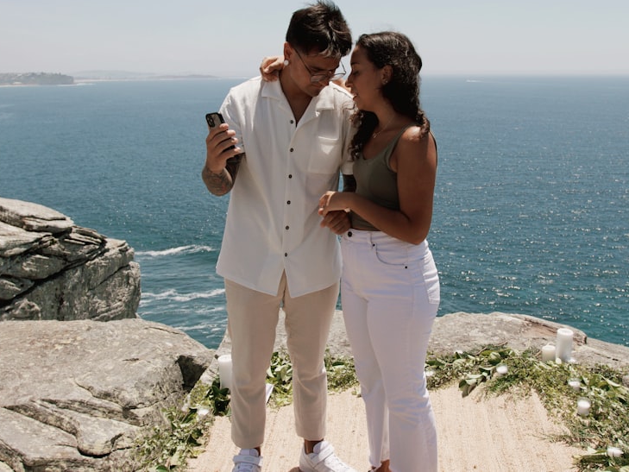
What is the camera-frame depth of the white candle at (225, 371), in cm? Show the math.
Opposite edges: (224, 354), (226, 388)
Real size parallel to the image plane ≈ 34.0 cm
Size in the image = sqrt((226 - 224)^2 + (388 - 354)^2) = 34 px
Focal length ≈ 600 px
Depth = focal length * real size / size in the image = 600 * 34.0 / 34 = 600.0 cm
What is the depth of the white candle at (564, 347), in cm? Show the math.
Opposite edges: (565, 327), (563, 361)
Real size parallel to the image plane ≈ 36.8 cm
Size in the image = sqrt((565 - 563)^2 + (361 - 327)^2) = 34 px
Depth = focal length * real size / size in the image = 600 * 36.8 / 34 = 649.4 cm
